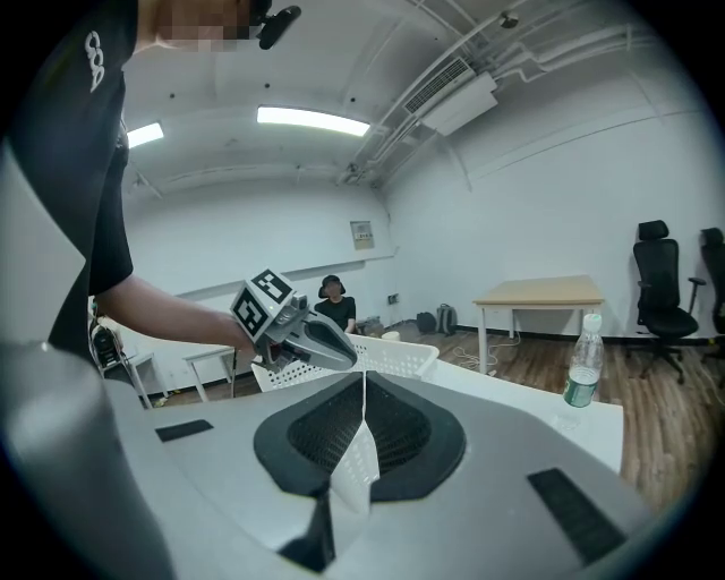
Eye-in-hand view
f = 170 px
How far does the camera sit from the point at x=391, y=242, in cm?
349.5 centimeters

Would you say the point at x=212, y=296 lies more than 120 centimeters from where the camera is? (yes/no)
yes

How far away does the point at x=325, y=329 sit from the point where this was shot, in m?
0.273 meters

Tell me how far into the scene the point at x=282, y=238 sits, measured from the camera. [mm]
2538 millimeters

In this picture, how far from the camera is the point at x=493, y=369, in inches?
54.3 inches

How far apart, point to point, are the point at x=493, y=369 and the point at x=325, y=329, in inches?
74.5 inches

